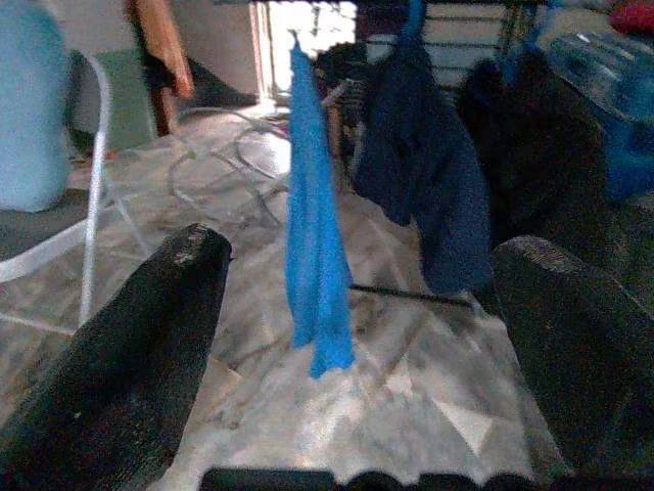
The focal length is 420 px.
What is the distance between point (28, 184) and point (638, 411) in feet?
3.511

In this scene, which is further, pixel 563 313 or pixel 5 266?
pixel 5 266

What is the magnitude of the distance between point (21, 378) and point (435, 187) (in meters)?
1.045

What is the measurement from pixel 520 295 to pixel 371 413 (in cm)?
90.8

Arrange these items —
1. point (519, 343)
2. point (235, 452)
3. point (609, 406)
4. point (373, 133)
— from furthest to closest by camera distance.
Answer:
point (235, 452)
point (373, 133)
point (519, 343)
point (609, 406)

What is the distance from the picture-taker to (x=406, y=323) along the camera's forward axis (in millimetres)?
1143

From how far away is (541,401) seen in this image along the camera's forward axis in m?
0.084

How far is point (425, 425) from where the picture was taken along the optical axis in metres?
0.894

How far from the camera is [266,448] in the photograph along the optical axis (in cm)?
85.4

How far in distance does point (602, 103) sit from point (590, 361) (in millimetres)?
936

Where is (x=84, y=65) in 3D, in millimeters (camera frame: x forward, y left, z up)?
(875, 517, 367)

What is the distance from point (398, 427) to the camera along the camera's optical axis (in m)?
0.890

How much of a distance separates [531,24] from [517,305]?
1.251m

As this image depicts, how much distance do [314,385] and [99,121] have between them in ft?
2.467

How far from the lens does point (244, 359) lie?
3.422ft

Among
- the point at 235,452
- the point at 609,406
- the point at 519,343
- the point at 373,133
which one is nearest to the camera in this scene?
the point at 609,406

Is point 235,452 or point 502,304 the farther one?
point 235,452

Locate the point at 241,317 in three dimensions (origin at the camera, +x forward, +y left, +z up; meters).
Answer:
(1.167, 0.244, -0.219)

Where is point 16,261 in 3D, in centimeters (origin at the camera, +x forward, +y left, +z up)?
(76.4, 57.7, -4.0)

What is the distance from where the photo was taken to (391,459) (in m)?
0.832

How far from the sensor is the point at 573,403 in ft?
0.240

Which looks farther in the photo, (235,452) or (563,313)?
(235,452)

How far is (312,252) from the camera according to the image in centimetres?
76.2
